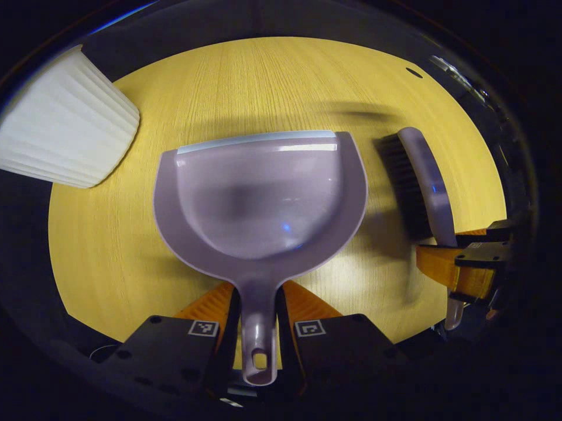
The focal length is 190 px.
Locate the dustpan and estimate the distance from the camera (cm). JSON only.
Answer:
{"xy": [259, 193], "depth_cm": 16.7}

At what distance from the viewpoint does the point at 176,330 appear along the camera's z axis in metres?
0.060

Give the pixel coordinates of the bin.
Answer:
[57,137]

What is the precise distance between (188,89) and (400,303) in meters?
0.451

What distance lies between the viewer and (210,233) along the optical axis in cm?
16.0

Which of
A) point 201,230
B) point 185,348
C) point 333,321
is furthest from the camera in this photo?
point 201,230

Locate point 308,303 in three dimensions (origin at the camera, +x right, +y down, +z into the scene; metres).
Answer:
(0.019, 0.065, 0.101)

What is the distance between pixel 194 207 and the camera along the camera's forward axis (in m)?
0.161

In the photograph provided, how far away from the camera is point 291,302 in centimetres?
10.3

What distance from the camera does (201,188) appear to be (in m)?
0.164

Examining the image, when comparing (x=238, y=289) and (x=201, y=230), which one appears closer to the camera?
(x=238, y=289)

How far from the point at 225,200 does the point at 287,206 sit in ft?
0.185

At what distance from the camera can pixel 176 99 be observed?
20.5cm

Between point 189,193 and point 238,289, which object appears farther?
point 189,193

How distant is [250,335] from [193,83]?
36.7 cm

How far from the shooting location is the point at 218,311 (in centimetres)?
8.9

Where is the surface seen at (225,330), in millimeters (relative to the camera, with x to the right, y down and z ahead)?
(-25, 68, 72)

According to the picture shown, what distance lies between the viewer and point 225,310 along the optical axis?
0.297ft
